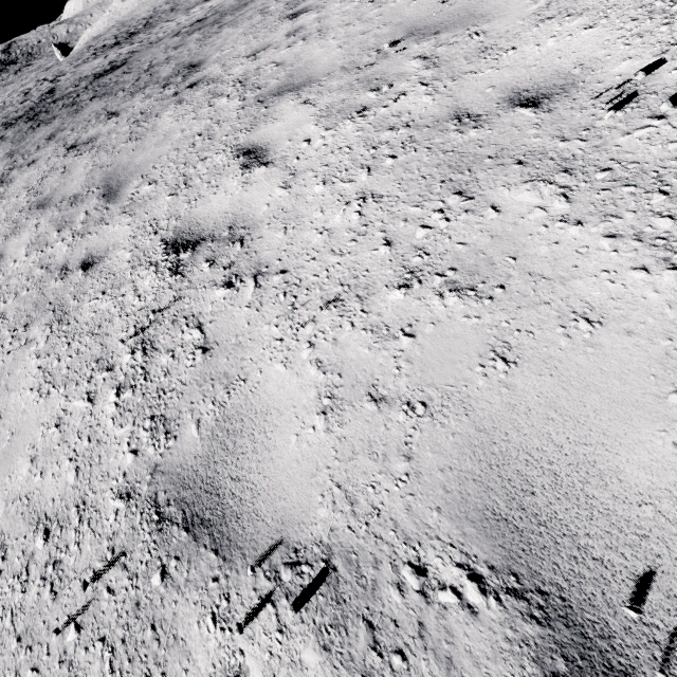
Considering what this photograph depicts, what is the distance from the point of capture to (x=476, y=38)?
257 cm

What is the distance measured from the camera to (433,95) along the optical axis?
8.27 ft

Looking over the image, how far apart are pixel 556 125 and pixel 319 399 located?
82.2 inches

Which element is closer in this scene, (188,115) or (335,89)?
(335,89)

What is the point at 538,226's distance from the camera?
1715mm

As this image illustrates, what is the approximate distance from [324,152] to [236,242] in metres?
1.02

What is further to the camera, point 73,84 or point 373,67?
point 73,84

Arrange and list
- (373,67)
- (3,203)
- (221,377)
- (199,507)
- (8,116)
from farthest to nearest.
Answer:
1. (8,116)
2. (3,203)
3. (373,67)
4. (221,377)
5. (199,507)

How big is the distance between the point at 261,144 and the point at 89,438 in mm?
2852

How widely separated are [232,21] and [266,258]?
9076 millimetres

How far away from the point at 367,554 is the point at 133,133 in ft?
22.2

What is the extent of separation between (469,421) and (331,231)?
150cm

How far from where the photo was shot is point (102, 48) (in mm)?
26828

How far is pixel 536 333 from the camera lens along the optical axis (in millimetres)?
1480

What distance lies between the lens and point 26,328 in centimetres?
334

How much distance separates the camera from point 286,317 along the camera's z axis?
209cm

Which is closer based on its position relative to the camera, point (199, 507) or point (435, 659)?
point (435, 659)

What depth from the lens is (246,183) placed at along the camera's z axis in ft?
9.85

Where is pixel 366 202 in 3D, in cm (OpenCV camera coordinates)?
(19, -91, 227)

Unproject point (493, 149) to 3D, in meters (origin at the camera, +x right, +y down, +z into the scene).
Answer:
(0.94, -1.15, 2.06)

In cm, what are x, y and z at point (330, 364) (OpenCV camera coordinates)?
(-4, 14, 181)

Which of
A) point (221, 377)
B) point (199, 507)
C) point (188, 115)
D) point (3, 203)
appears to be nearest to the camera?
point (199, 507)

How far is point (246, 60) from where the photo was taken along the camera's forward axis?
5102 mm
